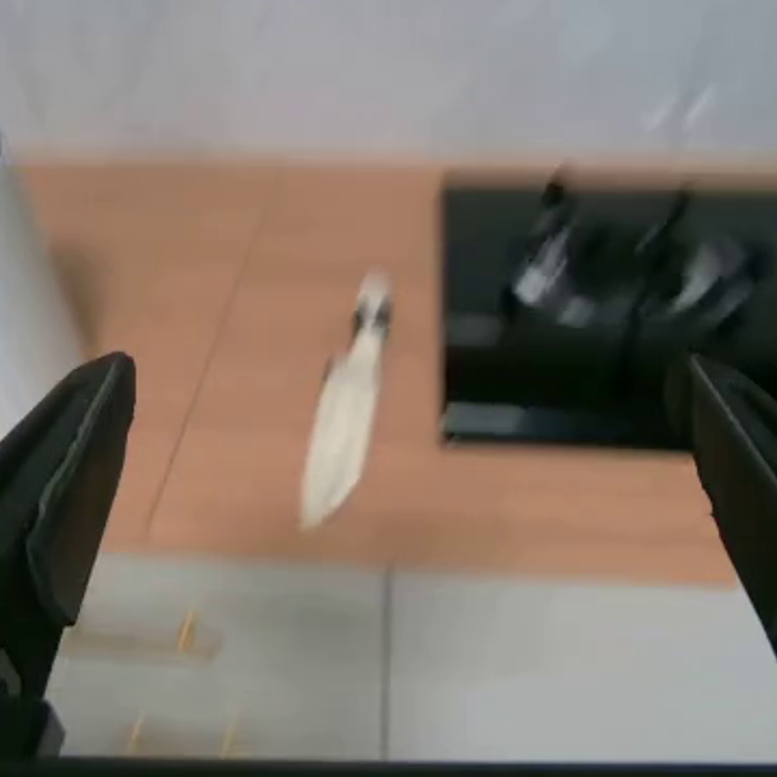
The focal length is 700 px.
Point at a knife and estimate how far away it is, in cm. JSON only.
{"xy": [344, 421], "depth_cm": 48.2}
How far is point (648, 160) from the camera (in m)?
0.815
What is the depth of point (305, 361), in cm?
54.1
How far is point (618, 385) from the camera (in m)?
0.507
